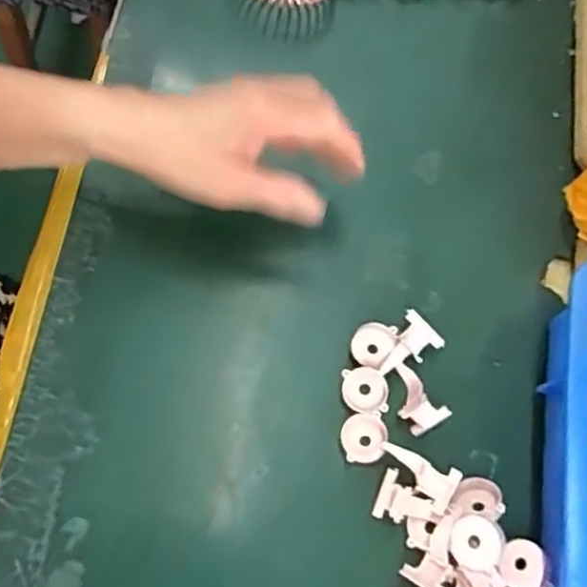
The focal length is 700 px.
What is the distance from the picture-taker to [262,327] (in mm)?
473

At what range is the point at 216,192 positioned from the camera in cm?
40.8

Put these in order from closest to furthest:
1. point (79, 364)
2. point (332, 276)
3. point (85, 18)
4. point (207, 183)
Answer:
point (207, 183), point (79, 364), point (332, 276), point (85, 18)

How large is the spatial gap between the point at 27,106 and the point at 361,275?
24.6 cm

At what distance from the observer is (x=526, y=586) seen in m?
0.415

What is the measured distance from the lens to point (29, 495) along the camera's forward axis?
419 millimetres

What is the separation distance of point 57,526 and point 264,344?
16.8 cm

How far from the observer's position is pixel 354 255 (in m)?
0.498

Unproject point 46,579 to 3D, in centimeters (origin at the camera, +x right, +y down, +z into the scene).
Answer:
(-14.3, 16.5, 40.6)

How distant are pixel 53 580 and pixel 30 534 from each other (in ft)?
0.098

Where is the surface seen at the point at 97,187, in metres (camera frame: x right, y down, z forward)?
(-0.141, -0.077, 0.493)

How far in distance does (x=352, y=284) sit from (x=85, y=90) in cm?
21.9

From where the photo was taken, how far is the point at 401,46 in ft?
1.895

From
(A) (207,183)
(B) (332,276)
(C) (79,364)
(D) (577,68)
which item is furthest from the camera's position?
(D) (577,68)

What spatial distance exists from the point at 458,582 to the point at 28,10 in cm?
98.0

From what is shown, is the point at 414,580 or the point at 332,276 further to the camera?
the point at 332,276

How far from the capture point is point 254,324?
0.474 meters

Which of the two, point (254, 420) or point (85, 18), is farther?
point (85, 18)

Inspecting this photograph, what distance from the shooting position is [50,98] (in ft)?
1.322

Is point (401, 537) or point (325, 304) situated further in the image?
point (325, 304)

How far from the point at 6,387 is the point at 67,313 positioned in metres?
0.060

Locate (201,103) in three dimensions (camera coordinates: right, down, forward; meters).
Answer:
(-0.056, -0.115, 0.414)

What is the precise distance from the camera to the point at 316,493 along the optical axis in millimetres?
437
